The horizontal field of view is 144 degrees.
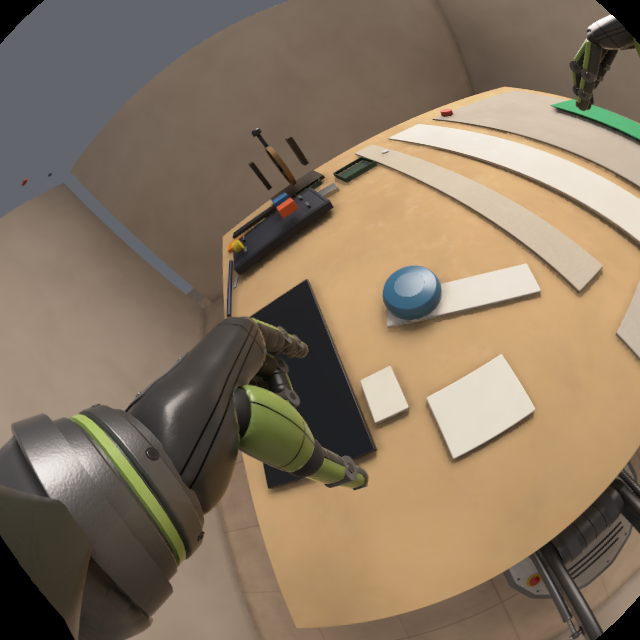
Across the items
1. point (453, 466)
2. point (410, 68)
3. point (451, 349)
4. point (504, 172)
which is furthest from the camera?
point (410, 68)

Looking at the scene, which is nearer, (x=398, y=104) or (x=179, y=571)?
(x=179, y=571)

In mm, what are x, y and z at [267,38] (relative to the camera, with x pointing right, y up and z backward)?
(-379, 2033, -990)

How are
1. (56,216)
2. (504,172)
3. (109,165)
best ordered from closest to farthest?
1. (504,172)
2. (56,216)
3. (109,165)

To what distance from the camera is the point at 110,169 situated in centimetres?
123.5

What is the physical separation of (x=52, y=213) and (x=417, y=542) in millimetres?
2326

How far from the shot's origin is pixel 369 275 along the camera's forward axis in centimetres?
48.1

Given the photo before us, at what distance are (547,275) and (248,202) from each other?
2.055 metres

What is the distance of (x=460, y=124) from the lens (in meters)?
0.688

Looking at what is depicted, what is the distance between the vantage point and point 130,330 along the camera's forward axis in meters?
1.344

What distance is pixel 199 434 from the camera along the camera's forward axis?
0.066m

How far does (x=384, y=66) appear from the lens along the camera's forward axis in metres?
1.326

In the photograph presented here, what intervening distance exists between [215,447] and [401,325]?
35.8cm

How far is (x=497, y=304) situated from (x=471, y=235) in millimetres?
165

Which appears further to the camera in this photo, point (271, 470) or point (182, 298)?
point (182, 298)

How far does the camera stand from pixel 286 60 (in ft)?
3.817

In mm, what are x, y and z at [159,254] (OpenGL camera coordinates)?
(-1399, 571, -1866)

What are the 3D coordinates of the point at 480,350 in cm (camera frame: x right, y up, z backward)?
(22.0, -4.2, -30.0)

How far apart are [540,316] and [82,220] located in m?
2.464

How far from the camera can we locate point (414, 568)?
18.3 cm

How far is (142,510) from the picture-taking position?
0.036 metres

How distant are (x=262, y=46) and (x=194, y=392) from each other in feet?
7.360

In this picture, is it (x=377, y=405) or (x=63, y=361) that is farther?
(x=63, y=361)
